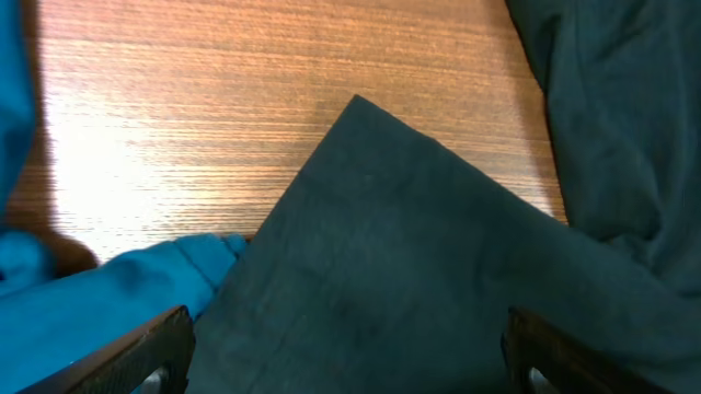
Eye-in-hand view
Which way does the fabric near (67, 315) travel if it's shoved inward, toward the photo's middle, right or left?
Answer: Right
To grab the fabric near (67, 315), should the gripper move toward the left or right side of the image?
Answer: Left
